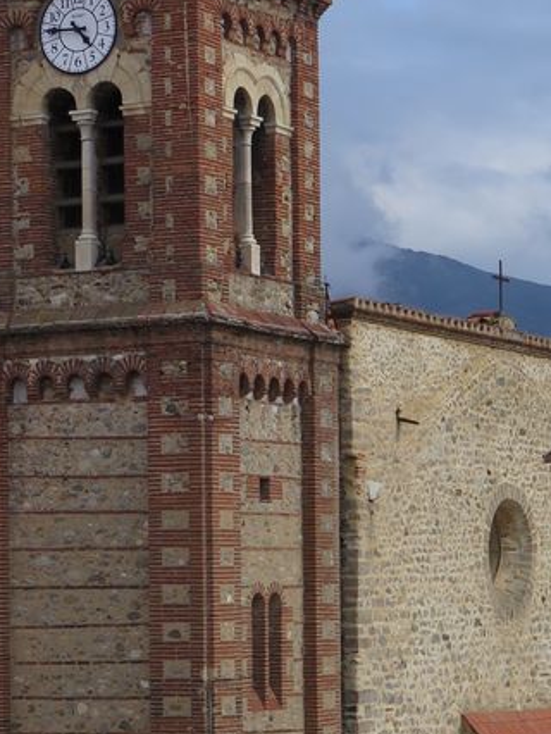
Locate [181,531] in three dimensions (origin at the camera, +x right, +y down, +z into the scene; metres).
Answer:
(-1.18, 2.08, 29.99)

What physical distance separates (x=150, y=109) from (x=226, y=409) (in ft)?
13.4

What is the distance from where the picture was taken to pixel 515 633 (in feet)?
127

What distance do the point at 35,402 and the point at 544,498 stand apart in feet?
39.0

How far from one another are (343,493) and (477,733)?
503cm

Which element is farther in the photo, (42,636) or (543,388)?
(543,388)

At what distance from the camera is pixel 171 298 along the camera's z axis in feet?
100

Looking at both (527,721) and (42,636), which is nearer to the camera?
(42,636)

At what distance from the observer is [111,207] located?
31791 millimetres

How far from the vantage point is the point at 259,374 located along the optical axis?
3140 cm

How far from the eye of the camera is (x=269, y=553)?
31625 millimetres

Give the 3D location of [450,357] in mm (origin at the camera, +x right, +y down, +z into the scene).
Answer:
(2698, -139, 37058)

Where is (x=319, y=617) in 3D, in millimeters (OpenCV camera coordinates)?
(608, 3440, 32590)

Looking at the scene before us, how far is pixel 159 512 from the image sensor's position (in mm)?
30097

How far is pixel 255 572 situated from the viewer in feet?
103

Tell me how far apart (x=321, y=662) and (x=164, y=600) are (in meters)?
3.39

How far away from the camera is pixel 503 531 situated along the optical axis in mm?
39346

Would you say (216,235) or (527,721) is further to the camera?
(527,721)

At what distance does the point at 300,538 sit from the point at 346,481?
1.64 meters

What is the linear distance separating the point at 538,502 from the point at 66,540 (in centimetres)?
1148

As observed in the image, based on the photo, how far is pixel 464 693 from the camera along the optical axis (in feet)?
120
